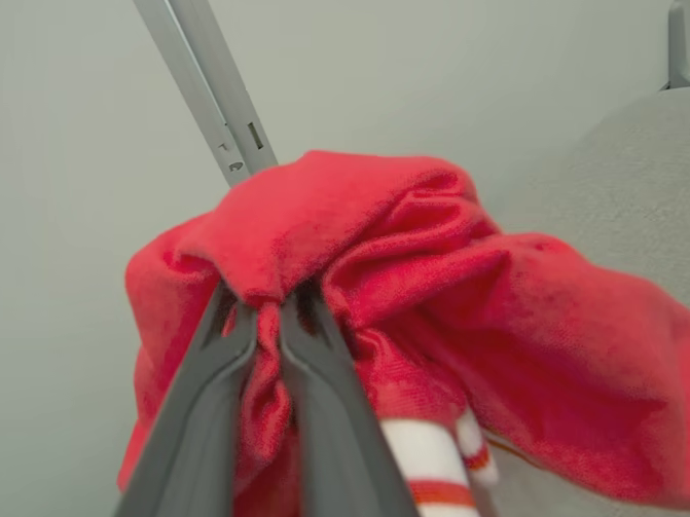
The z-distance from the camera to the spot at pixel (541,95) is 913 millimeters.
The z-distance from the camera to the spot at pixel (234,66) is 544 millimeters.
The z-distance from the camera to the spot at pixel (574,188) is 566 millimeters.
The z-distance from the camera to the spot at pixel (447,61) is 751 millimeters.
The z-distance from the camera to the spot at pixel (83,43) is 431 millimeters.
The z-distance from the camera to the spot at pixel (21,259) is 443 millimeters.
